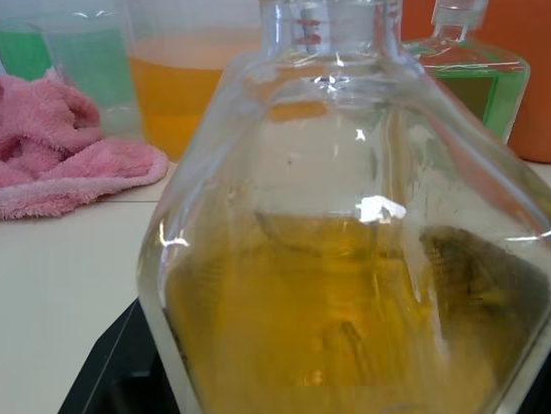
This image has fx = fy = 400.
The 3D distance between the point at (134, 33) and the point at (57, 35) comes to 9.5 cm.
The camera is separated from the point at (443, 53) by 24.1 cm.
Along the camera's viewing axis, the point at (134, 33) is 25.2 cm out.
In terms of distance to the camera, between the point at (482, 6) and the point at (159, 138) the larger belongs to the point at (159, 138).
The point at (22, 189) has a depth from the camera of 23.9 cm.
